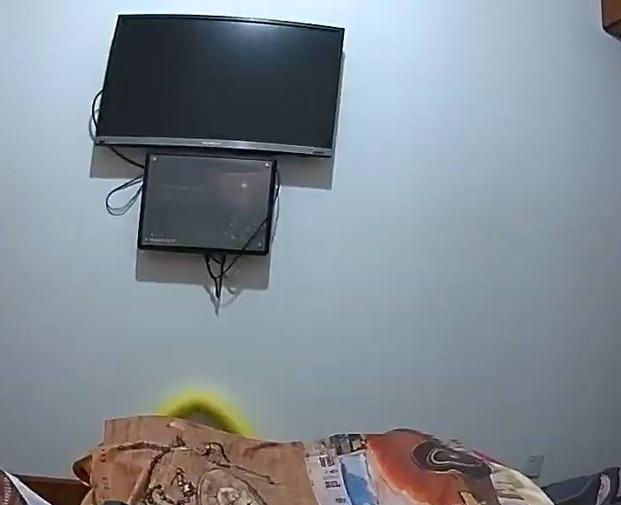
the surface at (398,273) distance to camera (m): 1.69
the surface at (364,122) camera range (m): 1.68
the surface at (131,156) distance from lens (m): 1.58
Euclidean distance the surface at (461,232) to the surface at (483,60) (m): 0.64
